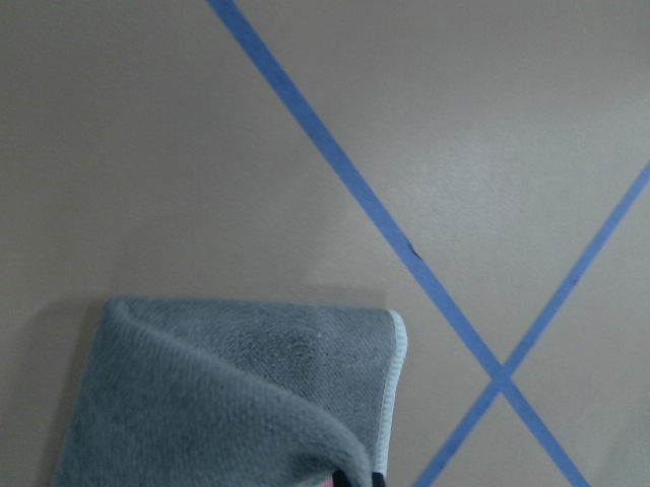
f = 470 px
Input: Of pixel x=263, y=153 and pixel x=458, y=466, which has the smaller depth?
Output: Pixel x=263, y=153
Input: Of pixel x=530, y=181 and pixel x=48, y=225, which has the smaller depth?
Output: Pixel x=48, y=225
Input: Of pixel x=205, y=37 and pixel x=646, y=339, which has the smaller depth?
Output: Pixel x=205, y=37
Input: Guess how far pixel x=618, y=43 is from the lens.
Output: About 12.6 in
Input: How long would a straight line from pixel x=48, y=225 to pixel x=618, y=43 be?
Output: About 14.3 in
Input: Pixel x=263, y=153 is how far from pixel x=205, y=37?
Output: About 2.2 in
